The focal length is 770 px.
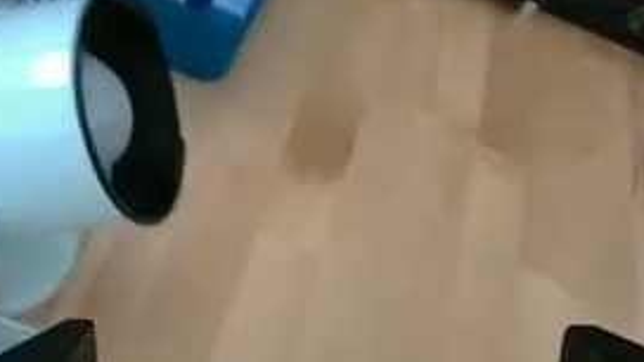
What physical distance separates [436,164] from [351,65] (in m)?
0.108

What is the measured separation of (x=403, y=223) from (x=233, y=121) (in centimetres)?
14.1

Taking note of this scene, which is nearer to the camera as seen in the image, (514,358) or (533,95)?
(514,358)

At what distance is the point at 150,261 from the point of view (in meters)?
0.464

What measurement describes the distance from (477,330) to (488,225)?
0.298 feet

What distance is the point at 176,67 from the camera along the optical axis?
1.811ft

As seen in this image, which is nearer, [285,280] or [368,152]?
[285,280]

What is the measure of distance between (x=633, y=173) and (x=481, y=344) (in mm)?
248

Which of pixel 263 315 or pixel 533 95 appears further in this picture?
pixel 533 95

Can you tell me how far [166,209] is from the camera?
1.167 ft

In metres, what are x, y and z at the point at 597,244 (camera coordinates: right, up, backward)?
(0.210, -0.050, -0.606)

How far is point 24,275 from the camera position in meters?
0.417

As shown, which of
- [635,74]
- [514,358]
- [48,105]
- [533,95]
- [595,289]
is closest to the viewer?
[48,105]

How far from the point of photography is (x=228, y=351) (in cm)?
44.7

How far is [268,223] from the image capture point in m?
0.510

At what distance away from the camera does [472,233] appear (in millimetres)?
568

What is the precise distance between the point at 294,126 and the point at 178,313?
0.181 meters

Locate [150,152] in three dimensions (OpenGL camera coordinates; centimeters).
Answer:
(-8.3, 1.3, -36.5)

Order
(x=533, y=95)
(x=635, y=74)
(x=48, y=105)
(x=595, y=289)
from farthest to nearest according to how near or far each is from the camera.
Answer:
(x=635, y=74)
(x=533, y=95)
(x=595, y=289)
(x=48, y=105)

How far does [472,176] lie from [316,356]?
212 millimetres

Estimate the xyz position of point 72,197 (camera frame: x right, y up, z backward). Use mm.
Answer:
(-105, -7, -313)

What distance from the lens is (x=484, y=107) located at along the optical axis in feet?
2.148

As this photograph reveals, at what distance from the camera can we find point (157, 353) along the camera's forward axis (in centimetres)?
43.1
